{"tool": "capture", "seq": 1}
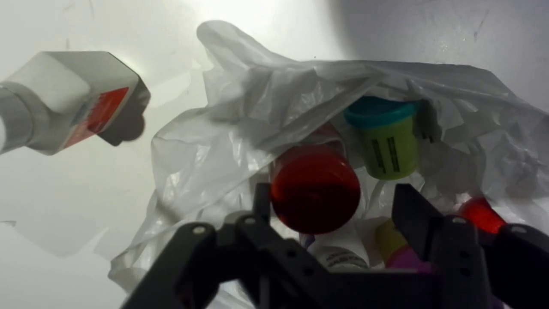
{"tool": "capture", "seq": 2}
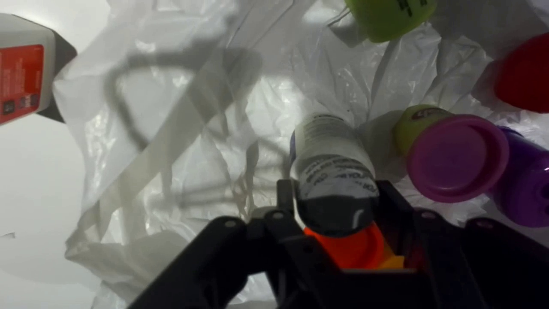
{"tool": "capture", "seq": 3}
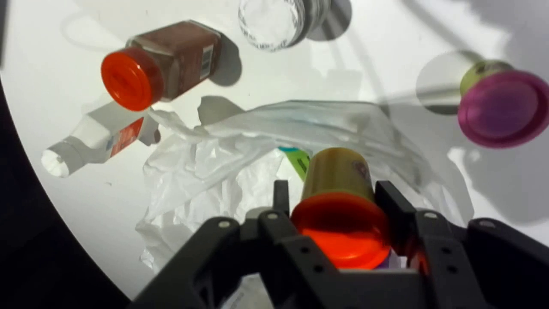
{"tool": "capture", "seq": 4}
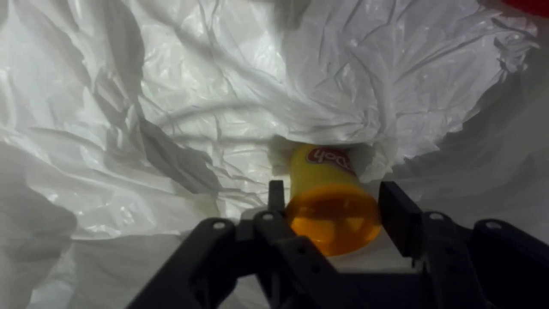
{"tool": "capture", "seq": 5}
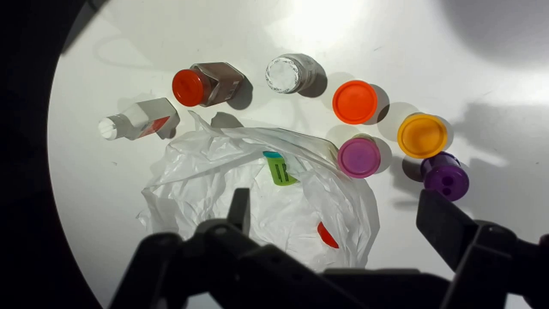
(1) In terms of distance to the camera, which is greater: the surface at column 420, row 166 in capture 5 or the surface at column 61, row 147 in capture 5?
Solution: the surface at column 61, row 147 in capture 5
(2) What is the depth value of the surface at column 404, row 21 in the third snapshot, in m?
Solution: around 0.243m
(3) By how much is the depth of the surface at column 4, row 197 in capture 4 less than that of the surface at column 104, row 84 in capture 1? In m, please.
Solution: 0.043m
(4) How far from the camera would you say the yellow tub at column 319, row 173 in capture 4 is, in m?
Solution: around 0.167m
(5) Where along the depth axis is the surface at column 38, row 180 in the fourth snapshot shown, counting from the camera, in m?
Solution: around 0.156m
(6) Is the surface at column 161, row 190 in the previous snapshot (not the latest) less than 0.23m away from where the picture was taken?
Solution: yes
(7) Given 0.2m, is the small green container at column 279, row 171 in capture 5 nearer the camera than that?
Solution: no
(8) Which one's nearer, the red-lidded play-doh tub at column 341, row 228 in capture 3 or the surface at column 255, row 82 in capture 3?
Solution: the red-lidded play-doh tub at column 341, row 228 in capture 3
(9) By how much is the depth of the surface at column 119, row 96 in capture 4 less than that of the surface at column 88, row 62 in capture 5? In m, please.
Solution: 0.386m
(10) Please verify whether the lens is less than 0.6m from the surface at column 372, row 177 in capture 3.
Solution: yes
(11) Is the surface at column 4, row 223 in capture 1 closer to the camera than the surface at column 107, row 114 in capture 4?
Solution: no
